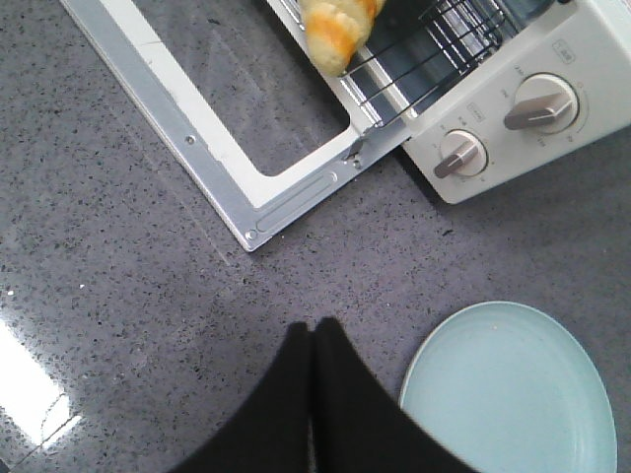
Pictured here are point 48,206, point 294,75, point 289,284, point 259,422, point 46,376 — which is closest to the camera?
point 259,422

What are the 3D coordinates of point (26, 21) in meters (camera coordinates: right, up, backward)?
(-0.202, 0.141, -0.334)

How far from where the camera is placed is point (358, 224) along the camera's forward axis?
0.390 m

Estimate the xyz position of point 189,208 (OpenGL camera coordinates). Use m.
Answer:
(-0.092, 0.013, -0.343)

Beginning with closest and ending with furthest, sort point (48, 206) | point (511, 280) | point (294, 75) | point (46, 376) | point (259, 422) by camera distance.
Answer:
1. point (259, 422)
2. point (46, 376)
3. point (48, 206)
4. point (294, 75)
5. point (511, 280)

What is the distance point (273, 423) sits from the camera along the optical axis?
0.073m

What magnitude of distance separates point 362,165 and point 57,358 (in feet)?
0.781

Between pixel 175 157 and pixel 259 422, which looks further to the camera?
pixel 175 157

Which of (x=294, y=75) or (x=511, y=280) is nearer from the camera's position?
(x=294, y=75)

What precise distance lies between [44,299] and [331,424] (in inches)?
10.96

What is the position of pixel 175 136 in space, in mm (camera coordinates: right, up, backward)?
(-94, 59, -316)

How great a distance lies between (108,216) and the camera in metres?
0.321

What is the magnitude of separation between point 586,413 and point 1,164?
0.476 metres

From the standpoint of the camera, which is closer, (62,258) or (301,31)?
(62,258)

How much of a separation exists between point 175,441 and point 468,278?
260 mm

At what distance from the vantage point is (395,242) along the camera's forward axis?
39.7 centimetres

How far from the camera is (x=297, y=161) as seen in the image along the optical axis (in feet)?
1.261

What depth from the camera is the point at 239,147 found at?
333 millimetres

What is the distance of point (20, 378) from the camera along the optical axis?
11.07 inches

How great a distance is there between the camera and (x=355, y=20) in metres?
0.306

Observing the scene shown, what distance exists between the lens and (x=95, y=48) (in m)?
0.313

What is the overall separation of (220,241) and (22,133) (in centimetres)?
14.4

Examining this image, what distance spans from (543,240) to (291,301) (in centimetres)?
25.6
